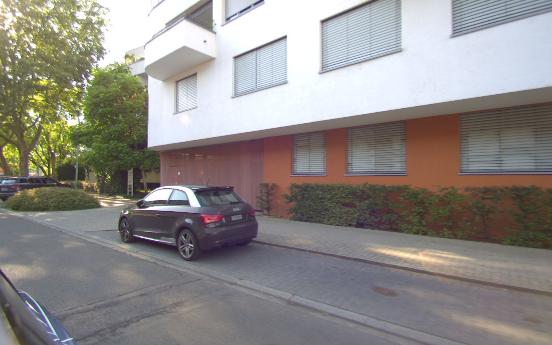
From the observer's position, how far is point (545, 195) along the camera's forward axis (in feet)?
20.9

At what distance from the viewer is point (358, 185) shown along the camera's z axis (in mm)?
9211

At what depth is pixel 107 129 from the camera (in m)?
19.1

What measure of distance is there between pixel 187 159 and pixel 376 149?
407 inches

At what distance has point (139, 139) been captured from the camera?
1874cm

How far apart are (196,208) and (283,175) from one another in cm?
602

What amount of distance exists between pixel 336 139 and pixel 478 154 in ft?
13.1

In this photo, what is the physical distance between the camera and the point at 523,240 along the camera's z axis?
6.17 m

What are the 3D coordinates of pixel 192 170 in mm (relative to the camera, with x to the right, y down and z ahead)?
(-4282, -69, 15441)

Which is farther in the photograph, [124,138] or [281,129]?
[124,138]

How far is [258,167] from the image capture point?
12.2 meters

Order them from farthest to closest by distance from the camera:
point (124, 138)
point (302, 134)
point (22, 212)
point (124, 138) → point (22, 212) → point (302, 134)

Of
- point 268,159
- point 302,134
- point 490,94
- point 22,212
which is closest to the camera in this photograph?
point 490,94

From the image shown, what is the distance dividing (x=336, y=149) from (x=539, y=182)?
5153 millimetres

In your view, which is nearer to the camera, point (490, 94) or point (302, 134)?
point (490, 94)

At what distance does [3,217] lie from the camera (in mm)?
11738

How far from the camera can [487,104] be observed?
6.74 metres

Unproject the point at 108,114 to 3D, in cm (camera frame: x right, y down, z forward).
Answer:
(-1045, -354, 1839)

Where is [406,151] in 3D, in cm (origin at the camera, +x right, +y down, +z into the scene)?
(394, -57, 840)

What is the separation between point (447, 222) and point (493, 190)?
49.3 inches

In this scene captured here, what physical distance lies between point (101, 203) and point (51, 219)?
6.39 metres

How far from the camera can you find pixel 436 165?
7.79 meters

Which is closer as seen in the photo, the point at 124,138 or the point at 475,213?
the point at 475,213
